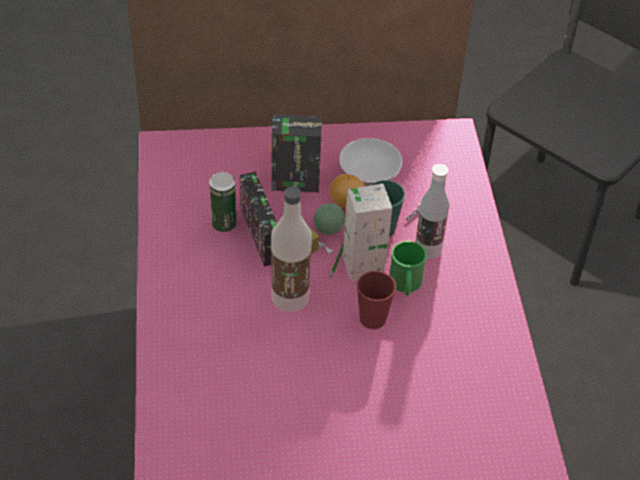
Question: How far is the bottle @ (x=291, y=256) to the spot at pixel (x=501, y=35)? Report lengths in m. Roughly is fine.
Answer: 2.4

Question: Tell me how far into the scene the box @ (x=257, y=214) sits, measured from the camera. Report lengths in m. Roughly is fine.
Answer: 2.4

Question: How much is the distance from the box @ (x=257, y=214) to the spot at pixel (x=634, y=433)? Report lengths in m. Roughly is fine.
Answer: 1.4

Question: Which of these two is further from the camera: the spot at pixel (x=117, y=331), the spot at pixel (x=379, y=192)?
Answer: spot at pixel (x=117, y=331)

